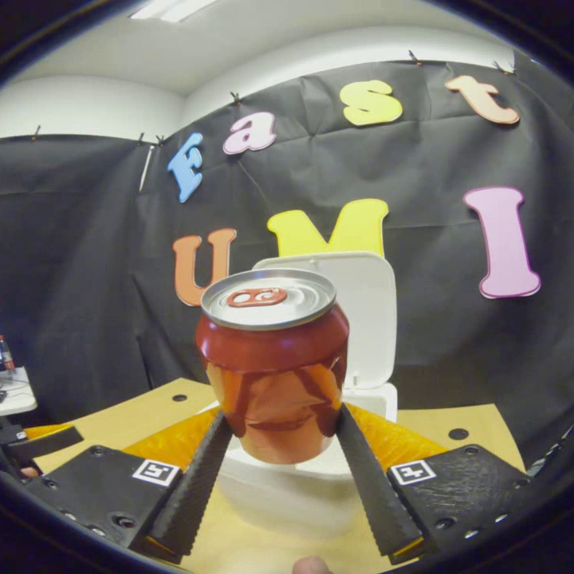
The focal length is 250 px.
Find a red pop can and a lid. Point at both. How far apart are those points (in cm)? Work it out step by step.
Red pop can: pixel (271, 333), depth ≈ 8.6 cm
Lid: pixel (264, 300), depth ≈ 9.9 cm
Gap in the image plane ≈ 1.3 cm
Depth gap = 9.9 - 8.6 = 1.3 cm
Straight-line distance = √(gap in the image plane² + depth gap²) = √(1.3² + 1.3²) = 1.8 cm
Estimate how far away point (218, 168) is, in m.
0.83
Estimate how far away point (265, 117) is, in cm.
72.6
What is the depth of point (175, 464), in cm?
7.2
